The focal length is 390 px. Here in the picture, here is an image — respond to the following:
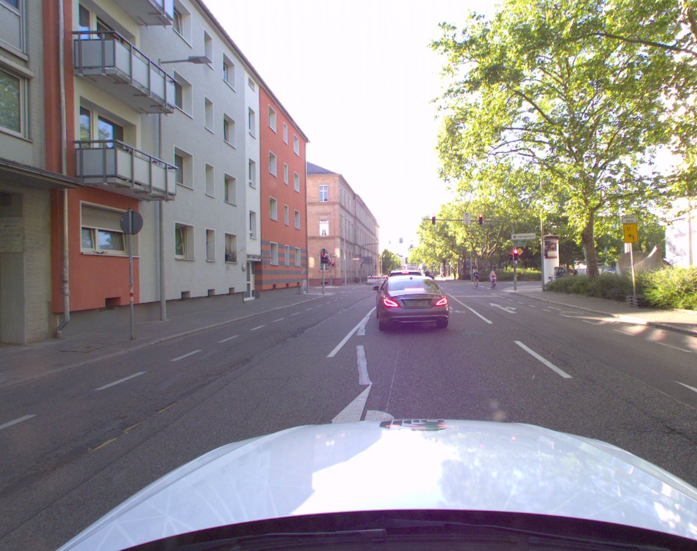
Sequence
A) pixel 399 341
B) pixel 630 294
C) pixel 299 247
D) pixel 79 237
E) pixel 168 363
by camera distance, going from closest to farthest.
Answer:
pixel 168 363 → pixel 399 341 → pixel 79 237 → pixel 630 294 → pixel 299 247

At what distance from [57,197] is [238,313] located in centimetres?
735

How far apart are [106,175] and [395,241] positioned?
139 feet

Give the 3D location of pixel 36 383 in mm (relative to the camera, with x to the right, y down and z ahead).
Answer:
(-4780, 1663, 7016)

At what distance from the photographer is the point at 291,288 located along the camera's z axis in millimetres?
28931

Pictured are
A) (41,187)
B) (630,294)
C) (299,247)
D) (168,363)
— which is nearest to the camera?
(168,363)

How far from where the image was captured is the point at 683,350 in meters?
6.68

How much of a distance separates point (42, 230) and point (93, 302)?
216 cm

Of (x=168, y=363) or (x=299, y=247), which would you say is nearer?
(x=168, y=363)

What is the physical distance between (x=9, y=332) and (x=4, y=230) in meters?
2.27

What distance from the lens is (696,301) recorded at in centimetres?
1067

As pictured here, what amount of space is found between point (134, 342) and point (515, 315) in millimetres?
11147

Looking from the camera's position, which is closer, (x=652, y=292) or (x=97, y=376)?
(x=97, y=376)

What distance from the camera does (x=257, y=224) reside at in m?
22.9

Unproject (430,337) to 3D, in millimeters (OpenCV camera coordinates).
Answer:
(1923, 1401, 8853)

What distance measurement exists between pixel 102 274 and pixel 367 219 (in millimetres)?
66578

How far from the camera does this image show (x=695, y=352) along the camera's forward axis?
6.49m

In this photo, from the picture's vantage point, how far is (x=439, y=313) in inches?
377

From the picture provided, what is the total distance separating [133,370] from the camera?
7386mm

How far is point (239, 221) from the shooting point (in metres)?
20.5

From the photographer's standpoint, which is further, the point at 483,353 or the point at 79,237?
the point at 79,237

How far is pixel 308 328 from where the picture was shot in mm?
11794

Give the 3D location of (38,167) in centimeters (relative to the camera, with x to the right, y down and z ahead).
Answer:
(-711, -251, 1039)
